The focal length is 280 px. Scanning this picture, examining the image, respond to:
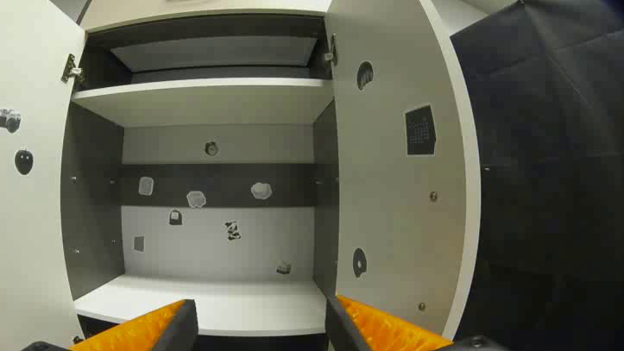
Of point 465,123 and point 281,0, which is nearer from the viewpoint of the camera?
point 465,123

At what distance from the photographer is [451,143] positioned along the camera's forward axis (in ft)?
0.575

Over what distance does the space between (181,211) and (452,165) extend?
2.039 ft

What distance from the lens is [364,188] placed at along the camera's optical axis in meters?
0.330

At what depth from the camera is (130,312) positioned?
0.347m

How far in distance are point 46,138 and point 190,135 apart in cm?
39.4

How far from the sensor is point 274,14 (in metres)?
0.412

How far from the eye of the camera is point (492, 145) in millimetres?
847

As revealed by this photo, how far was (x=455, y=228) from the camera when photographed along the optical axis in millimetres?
168

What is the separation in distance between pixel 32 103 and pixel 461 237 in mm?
509

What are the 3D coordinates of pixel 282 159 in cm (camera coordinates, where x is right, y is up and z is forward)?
(-7.3, 4.7, 69.1)

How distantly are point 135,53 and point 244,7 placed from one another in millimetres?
299

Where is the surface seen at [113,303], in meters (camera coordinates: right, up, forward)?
(-0.350, -0.275, 0.359)

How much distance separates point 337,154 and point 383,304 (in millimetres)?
282

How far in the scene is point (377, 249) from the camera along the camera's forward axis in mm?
284

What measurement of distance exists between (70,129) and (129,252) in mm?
405

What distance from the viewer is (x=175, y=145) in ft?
2.089

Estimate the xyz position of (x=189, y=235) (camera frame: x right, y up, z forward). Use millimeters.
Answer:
(-298, -172, 620)

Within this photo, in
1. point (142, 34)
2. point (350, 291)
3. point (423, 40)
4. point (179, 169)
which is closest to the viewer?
point (423, 40)

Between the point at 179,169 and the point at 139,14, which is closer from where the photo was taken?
the point at 139,14

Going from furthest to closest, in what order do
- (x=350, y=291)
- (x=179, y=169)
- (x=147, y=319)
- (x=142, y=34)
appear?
(x=179, y=169) > (x=142, y=34) > (x=350, y=291) > (x=147, y=319)

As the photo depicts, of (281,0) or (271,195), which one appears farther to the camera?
(271,195)

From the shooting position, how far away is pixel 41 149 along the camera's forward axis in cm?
25.7
